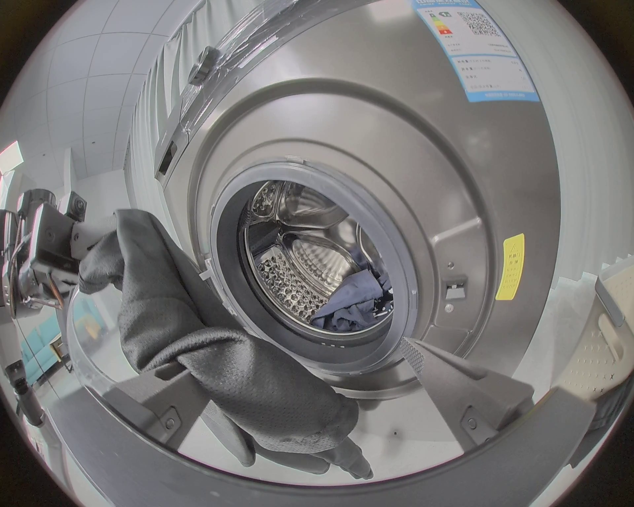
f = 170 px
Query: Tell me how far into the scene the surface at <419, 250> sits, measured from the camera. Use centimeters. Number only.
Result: 12.6
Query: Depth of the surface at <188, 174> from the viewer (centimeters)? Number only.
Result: 22.5
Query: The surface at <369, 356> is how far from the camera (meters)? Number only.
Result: 0.195
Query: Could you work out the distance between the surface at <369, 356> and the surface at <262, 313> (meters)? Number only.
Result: 0.231
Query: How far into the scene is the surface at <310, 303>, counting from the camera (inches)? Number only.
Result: 20.3
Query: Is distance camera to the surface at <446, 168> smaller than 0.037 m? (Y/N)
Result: N
